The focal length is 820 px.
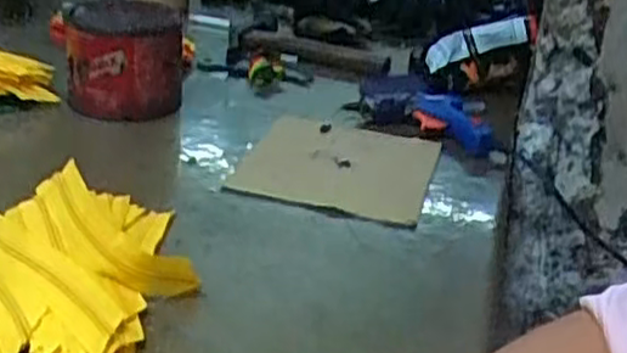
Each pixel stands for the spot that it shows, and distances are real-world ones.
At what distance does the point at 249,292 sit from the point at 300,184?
0.561 feet

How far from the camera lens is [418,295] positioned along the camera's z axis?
0.54 meters

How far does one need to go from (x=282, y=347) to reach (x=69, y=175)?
0.21 meters

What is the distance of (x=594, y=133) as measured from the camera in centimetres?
70.8

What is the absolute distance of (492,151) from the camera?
29.69 inches

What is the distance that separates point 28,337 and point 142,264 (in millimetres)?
77

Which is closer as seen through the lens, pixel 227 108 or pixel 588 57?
pixel 588 57

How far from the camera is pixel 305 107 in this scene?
0.83 meters

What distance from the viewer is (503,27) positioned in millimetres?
876

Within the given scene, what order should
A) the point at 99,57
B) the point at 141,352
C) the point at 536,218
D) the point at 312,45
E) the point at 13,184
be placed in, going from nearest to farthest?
the point at 141,352 < the point at 13,184 < the point at 99,57 < the point at 536,218 < the point at 312,45

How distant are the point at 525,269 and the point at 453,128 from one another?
157 millimetres

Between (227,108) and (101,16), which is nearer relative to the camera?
(101,16)

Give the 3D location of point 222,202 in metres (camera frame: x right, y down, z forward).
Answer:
(-0.069, 0.020, 0.626)

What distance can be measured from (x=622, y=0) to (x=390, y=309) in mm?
335

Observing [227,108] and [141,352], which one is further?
[227,108]

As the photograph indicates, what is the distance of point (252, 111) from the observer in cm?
82.4

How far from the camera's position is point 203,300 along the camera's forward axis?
51.2 cm

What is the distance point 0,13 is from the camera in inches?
38.43

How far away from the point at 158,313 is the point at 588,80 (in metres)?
0.42

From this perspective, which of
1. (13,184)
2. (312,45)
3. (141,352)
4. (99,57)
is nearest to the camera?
(141,352)

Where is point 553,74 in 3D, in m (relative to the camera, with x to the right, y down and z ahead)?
(0.218, -0.092, 0.741)

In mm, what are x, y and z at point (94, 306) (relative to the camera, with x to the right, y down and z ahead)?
(-126, 74, 471)

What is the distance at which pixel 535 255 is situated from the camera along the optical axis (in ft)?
2.60
